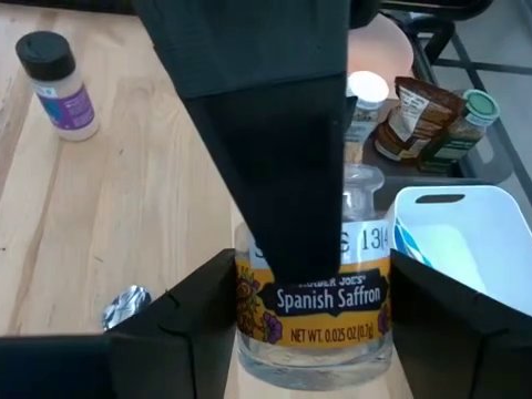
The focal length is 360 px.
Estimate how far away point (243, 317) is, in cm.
8.9
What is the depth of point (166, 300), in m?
0.071
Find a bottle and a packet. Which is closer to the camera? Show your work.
Bottle: at (43, 50), depth ≈ 32.4 cm
Packet: at (428, 111), depth ≈ 38.7 cm
Depths: 32.4 < 38.7
Closer: bottle
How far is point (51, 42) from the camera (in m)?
0.330
